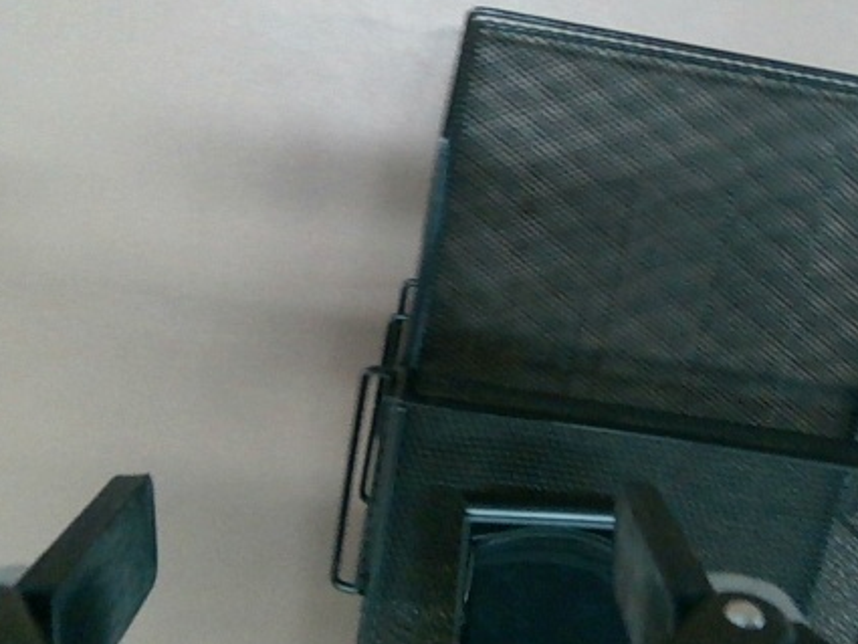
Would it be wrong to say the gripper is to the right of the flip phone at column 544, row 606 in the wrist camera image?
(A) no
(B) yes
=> B
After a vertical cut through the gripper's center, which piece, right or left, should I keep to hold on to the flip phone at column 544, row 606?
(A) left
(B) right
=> B
